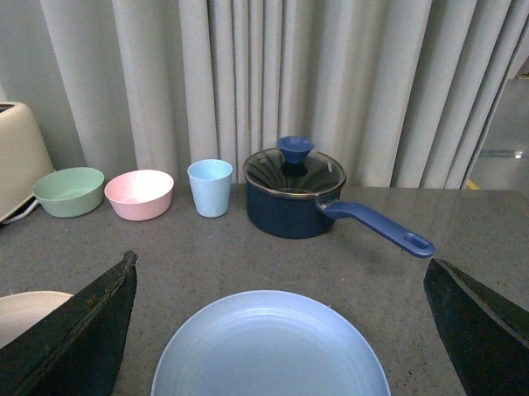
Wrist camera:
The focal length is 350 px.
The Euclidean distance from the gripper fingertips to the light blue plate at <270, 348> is 12.3 inches.
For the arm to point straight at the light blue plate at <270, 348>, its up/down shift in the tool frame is 10.5 inches down.
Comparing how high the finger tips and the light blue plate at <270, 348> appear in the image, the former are higher.
